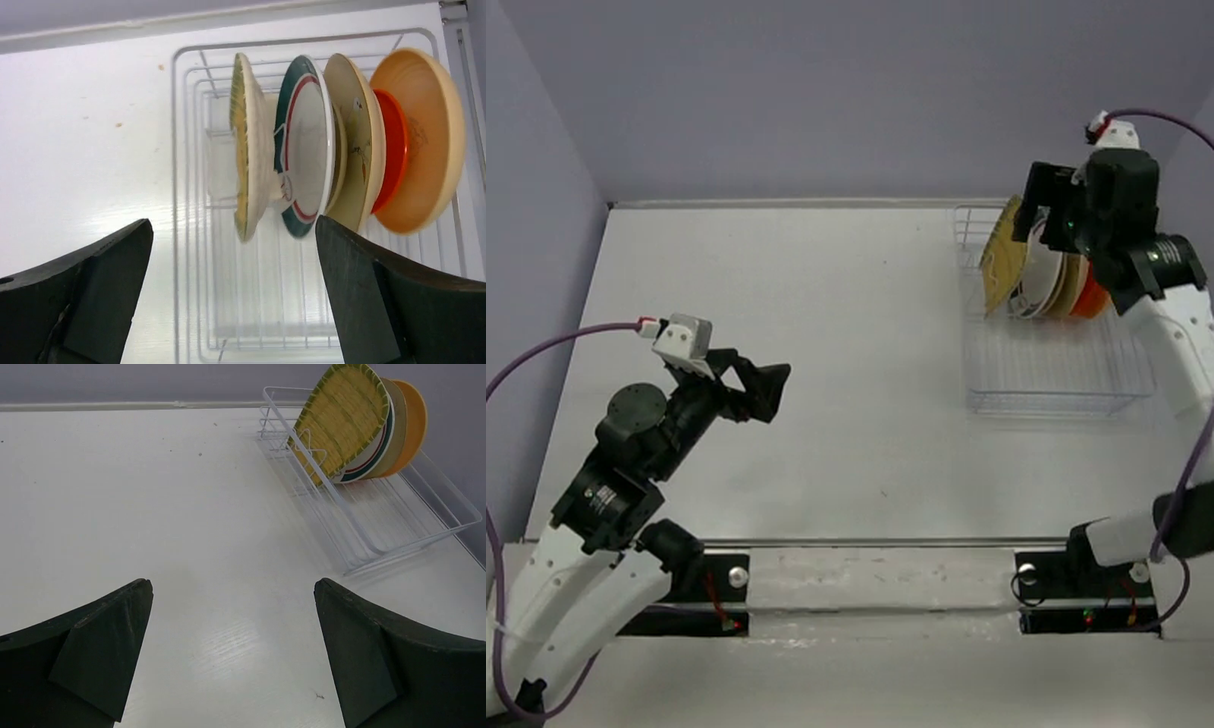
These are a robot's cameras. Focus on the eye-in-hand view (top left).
Along the gripper's pointing direction, the cream bird-print plate @ (356,144) lies ahead of the fingertips by 14.6 cm.
Along where the gripper points, the separation between its tips and the yellow-orange round plate @ (425,128) is 13.0 cm.
